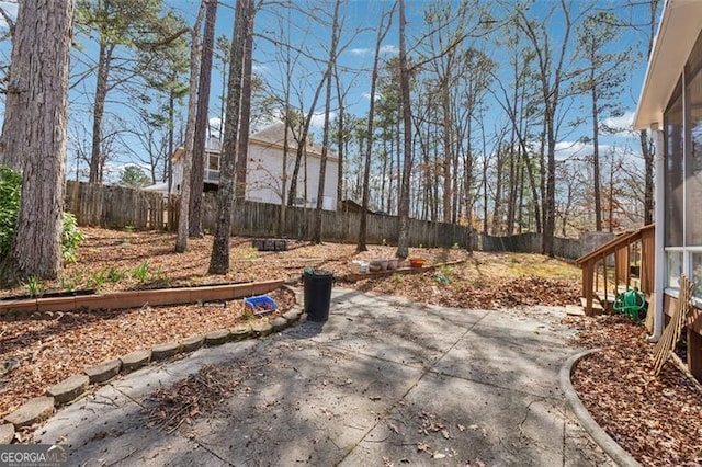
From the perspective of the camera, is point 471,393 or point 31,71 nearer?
point 471,393

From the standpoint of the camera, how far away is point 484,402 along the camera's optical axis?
2.30m

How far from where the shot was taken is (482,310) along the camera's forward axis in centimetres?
500

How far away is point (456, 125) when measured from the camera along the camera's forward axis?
18906 millimetres

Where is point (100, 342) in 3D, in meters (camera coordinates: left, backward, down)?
(2.19, -2.85, 0.95)

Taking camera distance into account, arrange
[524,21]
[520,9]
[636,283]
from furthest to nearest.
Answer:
[524,21]
[520,9]
[636,283]

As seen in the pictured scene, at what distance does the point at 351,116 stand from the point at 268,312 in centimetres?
1663

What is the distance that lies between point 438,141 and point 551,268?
39.6 feet

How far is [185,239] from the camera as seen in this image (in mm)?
7371

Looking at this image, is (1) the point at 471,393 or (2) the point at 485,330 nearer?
(1) the point at 471,393

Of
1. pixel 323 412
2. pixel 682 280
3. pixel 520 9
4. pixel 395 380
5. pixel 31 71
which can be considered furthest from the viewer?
pixel 520 9

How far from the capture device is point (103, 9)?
7.64m

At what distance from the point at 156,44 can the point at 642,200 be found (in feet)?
67.2

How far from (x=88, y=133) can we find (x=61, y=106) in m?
16.8

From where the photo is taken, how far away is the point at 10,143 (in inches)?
236

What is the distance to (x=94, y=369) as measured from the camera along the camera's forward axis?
2.35 m

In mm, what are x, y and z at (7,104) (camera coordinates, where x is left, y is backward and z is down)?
(5464, -5184, -2048)

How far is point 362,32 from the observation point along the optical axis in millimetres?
10133

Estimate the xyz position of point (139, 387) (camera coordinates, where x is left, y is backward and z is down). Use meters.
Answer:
(1.47, -2.27, 1.07)

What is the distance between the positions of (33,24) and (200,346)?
447cm

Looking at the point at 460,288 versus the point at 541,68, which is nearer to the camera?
the point at 460,288

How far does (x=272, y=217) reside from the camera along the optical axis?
13125mm

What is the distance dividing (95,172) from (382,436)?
1842 cm
